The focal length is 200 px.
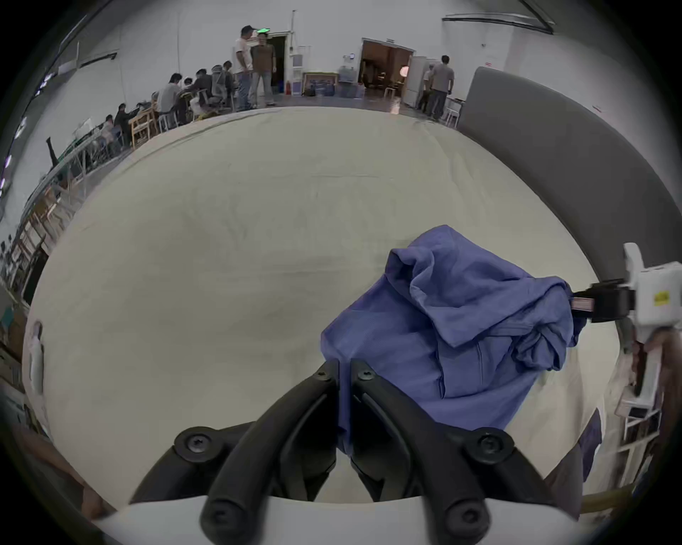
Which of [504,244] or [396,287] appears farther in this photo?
[504,244]

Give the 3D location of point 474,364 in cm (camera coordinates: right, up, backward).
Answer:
(11.1, -7.6, -13.3)

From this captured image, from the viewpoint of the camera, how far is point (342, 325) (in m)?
0.17

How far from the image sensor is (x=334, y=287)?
0.23m

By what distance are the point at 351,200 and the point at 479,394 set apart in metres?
0.33

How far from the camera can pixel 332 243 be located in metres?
0.27

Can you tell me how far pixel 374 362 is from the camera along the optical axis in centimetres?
13.5

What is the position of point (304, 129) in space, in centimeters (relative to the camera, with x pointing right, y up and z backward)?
(-12.0, 46.8, -54.5)

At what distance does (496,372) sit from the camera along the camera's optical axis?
13.3cm

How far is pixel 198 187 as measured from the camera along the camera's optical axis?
0.33 meters

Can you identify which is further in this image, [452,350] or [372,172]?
[372,172]

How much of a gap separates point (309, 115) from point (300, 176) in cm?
58.3

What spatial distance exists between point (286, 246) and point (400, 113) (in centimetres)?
531.2

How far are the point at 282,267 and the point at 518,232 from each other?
0.51m

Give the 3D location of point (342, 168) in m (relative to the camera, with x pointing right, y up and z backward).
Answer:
(0.002, 0.223, -0.391)

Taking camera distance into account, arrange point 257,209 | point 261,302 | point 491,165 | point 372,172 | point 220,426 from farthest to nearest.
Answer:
point 491,165
point 372,172
point 257,209
point 261,302
point 220,426

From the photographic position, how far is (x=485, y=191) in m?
0.44

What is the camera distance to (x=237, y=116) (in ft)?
2.28

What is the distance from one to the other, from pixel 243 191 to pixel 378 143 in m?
0.42

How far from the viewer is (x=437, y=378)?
0.433 ft

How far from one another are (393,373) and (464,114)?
4.722 feet

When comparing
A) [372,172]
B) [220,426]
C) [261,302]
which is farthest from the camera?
[372,172]

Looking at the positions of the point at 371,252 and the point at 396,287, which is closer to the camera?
the point at 396,287
